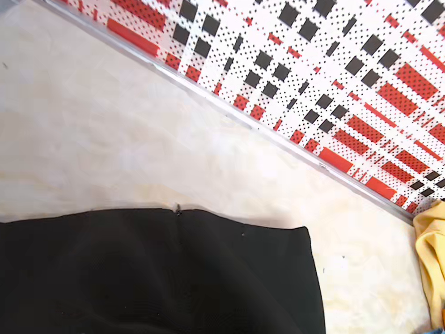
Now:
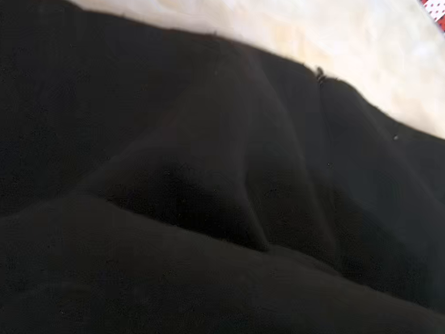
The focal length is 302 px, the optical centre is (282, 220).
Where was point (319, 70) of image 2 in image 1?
[177, 206]
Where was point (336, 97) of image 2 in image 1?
[184, 222]
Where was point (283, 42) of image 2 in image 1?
[149, 196]
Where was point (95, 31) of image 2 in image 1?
[11, 234]
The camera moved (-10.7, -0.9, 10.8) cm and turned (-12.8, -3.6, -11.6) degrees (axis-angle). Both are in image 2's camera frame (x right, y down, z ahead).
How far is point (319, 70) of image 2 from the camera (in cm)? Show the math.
In image 1: (177, 206)
Lens distortion: small, but non-square pixels can throw off triangulation
Depth ≈ 21.4 cm
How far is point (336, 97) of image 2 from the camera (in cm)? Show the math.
In image 1: (184, 222)
Lens distortion: small, but non-square pixels can throw off triangulation
Depth ≈ 20.6 cm
